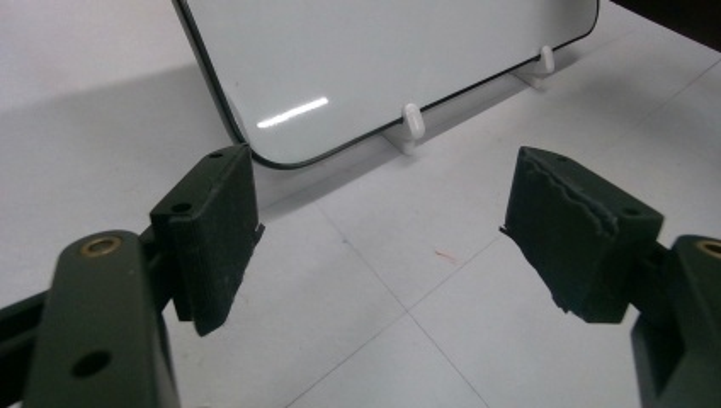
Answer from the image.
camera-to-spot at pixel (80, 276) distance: 6.3 cm
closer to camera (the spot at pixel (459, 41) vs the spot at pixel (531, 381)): the spot at pixel (531, 381)
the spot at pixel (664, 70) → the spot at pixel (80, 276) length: 54.2 cm
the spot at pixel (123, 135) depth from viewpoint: 22.8 cm
